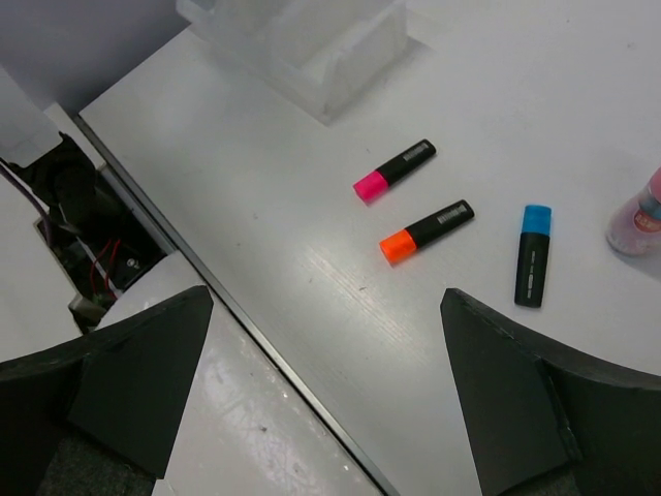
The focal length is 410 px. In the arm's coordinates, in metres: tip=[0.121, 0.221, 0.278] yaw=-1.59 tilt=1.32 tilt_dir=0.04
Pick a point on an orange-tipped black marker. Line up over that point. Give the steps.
Orange-tipped black marker: at (432, 227)
Going straight down, the gripper lands at: (398, 382)
Error right in the image ≈ 0.045 m
Error up in the image ≈ 0.153 m
Image right, in the arm's axes = (cos(yaw), sin(yaw)) = (cos(-1.59), sin(-1.59)) = (-0.019, -1.000)
Image up, in the arm's axes = (-sin(yaw), cos(yaw)) = (1.000, -0.019)
Move = error right × image right + error up × image up = 0.045 × (-0.019, -1.000) + 0.153 × (1.000, -0.019) = (0.152, -0.048) m
Target = tip + move = (0.121, 0.221) + (0.152, -0.048) = (0.273, 0.173) m
Length of the move = √(0.152² + (-0.048)²) = 0.159 m
Already lined up (within 0.02 m)? 0.159 ≥ 0.02, so no
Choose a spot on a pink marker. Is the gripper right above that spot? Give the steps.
Pink marker: at (394, 171)
Going straight down, the gripper lands at: (398, 382)
Error right in the image ≈ 0.009 m
Error up in the image ≈ 0.229 m
Image right, in the arm's axes = (cos(yaw), sin(yaw)) = (cos(-1.59), sin(-1.59)) = (-0.019, -1.000)
Image up, in the arm's axes = (-sin(yaw), cos(yaw)) = (1.000, -0.019)
Move = error right × image right + error up × image up = 0.009 × (-0.019, -1.000) + 0.229 × (1.000, -0.019) = (0.229, -0.013) m
Target = tip + move = (0.121, 0.221) + (0.229, -0.013) = (0.350, 0.208) m
Length of the move = √(0.229² + (-0.013)²) = 0.229 m
Lined up (within 0.02 m)? 0.229 ≥ 0.02, so no
